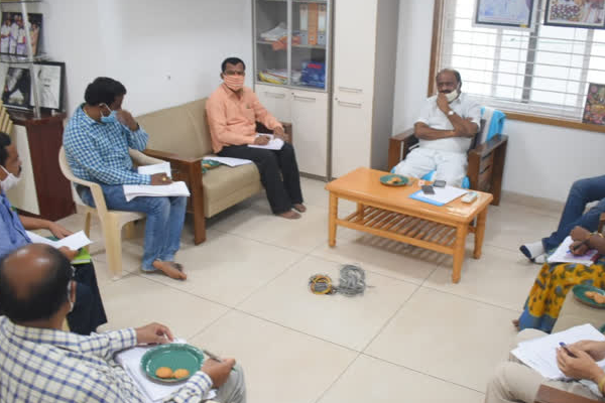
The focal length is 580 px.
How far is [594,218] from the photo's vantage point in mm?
3694

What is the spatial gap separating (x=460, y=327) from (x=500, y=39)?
2614 millimetres

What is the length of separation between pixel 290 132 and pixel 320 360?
244 centimetres

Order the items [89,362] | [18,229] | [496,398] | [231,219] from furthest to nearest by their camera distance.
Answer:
1. [231,219]
2. [18,229]
3. [496,398]
4. [89,362]

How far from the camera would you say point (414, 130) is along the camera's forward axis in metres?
4.62

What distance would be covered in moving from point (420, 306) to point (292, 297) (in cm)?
75

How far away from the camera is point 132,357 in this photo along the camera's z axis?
1.94 metres

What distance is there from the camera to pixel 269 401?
262 centimetres

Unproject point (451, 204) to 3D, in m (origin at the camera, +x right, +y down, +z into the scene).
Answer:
(0.94, 0.02, 3.66)

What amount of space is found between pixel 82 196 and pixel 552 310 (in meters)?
2.78

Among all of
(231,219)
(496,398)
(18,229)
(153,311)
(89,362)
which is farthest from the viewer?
(231,219)

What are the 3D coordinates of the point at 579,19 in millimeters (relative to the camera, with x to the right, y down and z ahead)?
(2059, -1353, 4305)

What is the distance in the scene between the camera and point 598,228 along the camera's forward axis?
337cm

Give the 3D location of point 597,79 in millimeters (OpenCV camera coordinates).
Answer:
(2259, -938, 4418)

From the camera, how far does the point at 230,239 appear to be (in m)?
4.21

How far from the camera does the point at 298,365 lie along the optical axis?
9.38 ft

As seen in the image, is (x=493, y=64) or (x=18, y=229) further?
(x=493, y=64)

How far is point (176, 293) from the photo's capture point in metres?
3.51

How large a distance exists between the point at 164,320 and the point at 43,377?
5.86ft

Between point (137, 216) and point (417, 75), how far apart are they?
2761mm

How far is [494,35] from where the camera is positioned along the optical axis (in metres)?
4.70

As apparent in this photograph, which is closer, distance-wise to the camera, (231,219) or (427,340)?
(427,340)

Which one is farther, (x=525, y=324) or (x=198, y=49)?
(x=198, y=49)
